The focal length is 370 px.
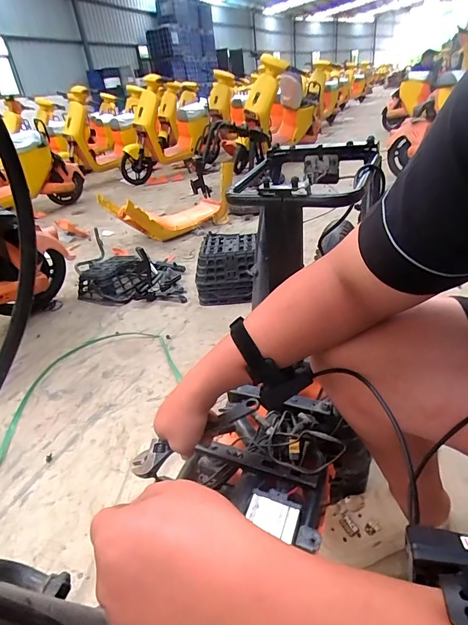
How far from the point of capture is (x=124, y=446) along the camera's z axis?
3.205 feet

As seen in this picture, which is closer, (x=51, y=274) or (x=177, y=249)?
(x=51, y=274)

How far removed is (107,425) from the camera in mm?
1040

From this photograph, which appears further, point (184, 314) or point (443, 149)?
point (184, 314)

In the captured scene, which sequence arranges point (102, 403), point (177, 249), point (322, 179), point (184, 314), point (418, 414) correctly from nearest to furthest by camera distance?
point (418, 414) → point (322, 179) → point (102, 403) → point (184, 314) → point (177, 249)

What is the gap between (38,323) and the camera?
1.558 meters

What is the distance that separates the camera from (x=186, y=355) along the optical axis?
1.277 m

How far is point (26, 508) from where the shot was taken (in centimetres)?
84.7

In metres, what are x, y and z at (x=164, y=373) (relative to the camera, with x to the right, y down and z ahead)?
(-0.222, 0.195, 1.206)

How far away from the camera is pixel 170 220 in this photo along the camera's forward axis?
2.410m

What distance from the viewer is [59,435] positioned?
103.0cm

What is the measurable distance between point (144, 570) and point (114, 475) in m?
0.793

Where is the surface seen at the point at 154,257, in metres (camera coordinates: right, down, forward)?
(-0.433, -0.298, 2.034)

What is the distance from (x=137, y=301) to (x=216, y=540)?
1506 millimetres

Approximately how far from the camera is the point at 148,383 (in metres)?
1.172

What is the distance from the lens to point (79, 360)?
51.91 inches

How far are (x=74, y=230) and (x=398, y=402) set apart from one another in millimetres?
2447

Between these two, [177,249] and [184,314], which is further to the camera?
[177,249]

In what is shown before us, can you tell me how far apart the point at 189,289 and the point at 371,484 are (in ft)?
3.692

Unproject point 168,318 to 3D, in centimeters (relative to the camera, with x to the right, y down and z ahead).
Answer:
(-26.5, 2.4, 150.9)

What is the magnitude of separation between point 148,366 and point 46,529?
0.539 m

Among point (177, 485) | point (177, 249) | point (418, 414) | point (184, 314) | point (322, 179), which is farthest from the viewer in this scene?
point (177, 249)

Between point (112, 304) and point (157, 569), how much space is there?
4.998 ft
